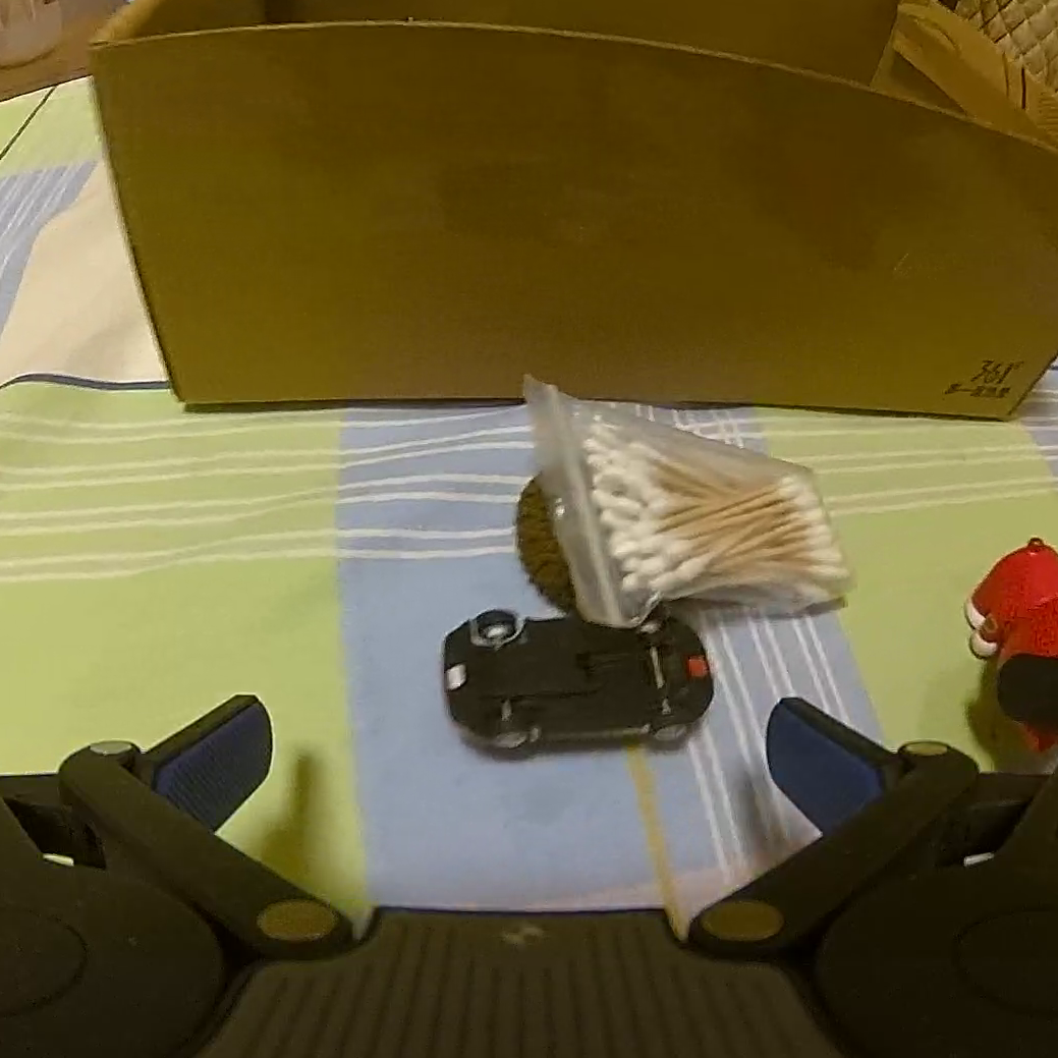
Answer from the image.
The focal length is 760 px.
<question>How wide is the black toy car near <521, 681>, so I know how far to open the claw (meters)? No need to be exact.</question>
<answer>0.03 meters</answer>
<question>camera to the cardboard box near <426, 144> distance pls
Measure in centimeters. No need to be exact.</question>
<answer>16 centimeters</answer>
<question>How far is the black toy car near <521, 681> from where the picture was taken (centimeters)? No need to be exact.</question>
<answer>18 centimeters</answer>
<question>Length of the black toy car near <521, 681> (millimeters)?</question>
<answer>65 millimeters</answer>
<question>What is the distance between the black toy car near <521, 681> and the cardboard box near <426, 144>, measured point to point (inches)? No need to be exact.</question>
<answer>5 inches</answer>
